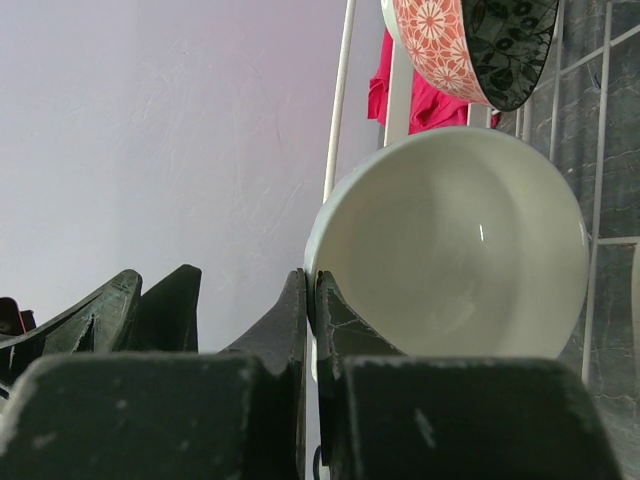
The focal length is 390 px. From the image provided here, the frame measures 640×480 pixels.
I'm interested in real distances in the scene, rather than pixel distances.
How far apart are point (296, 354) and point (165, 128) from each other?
586mm

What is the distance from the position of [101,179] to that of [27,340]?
1.397 ft

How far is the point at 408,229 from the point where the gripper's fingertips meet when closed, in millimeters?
53

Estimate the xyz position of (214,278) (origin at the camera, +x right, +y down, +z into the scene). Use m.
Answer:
(-0.168, 0.059, 0.622)

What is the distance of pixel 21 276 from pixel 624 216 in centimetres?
69.6

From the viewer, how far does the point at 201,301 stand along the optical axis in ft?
2.04

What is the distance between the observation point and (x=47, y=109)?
1.795 ft

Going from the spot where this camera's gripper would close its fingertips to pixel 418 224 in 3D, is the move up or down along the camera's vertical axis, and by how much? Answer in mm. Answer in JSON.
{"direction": "up", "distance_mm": 24}

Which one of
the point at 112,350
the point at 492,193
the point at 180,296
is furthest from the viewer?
the point at 180,296

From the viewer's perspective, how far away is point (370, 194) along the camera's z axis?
6.23 inches

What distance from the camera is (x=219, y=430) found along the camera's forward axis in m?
0.03

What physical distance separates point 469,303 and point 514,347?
26 mm

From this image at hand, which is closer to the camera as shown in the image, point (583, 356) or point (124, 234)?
point (583, 356)

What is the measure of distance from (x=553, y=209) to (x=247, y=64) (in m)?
0.55

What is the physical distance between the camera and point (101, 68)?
0.56 metres

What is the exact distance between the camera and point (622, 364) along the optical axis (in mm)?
185

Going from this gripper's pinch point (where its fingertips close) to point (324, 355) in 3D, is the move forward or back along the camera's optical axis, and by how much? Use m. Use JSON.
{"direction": "back", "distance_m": 0.073}

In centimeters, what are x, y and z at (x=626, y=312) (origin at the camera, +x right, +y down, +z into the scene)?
(14.8, 3.4, 18.6)

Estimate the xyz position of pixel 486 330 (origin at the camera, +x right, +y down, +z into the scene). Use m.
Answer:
(0.077, 0.041, 0.180)

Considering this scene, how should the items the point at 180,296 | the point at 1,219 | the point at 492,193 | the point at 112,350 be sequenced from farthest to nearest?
the point at 1,219 > the point at 180,296 > the point at 112,350 > the point at 492,193

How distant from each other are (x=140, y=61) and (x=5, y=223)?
0.30m

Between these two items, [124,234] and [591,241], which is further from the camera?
[124,234]

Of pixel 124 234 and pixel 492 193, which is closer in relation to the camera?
pixel 492 193

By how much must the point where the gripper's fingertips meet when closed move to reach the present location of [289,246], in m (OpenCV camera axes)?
(-0.048, -0.008, 0.492)

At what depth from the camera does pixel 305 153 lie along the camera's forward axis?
62.8 cm

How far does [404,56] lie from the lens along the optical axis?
0.23 meters

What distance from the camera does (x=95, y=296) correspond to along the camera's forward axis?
0.20 meters
